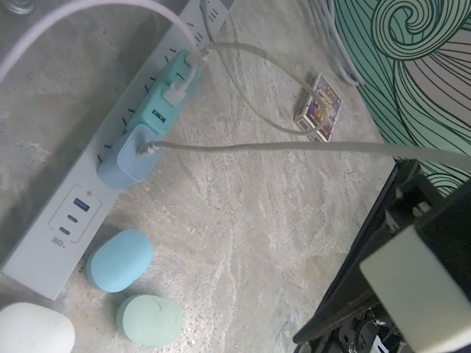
[INFO] the pale blue charger near (119, 263) est. width (centimeters): 4.0
[INFO] the power strip near (43, 261) depth from viewpoint (centimeters): 26.4
[INFO] est. length of the pale blue charger near (119, 263) (centimeters): 5.8
